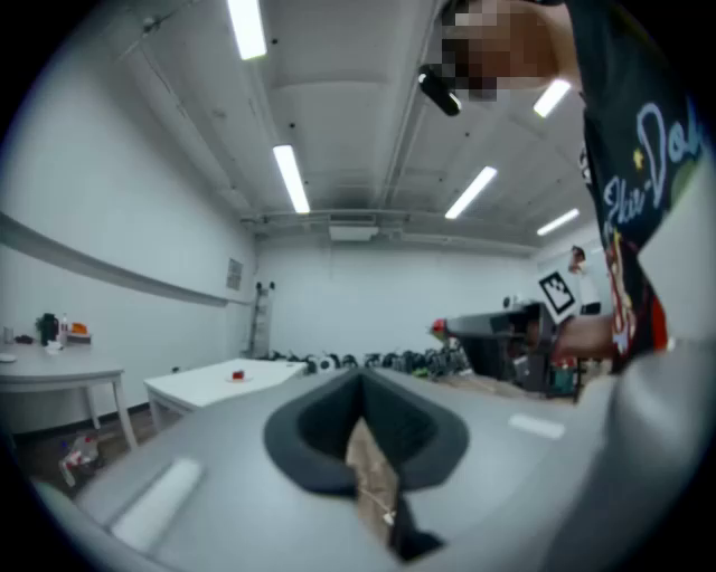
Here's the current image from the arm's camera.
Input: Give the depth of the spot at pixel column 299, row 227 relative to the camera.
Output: Roughly 391.1 centimeters.
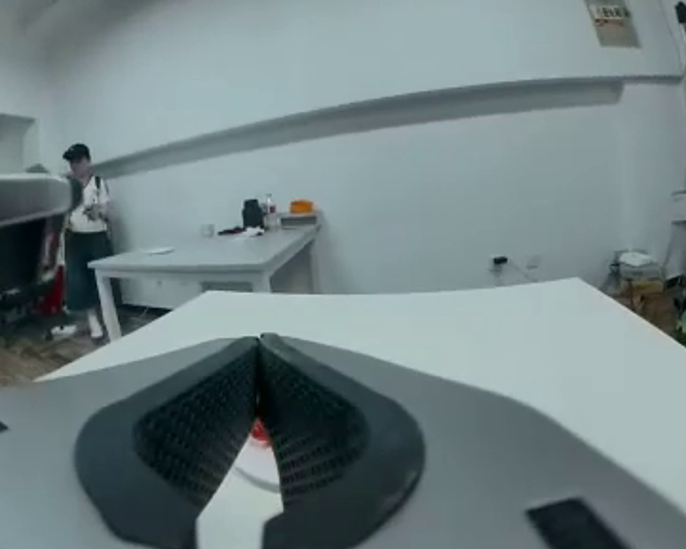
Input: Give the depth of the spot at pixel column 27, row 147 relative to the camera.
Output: Roughly 166.5 centimeters.
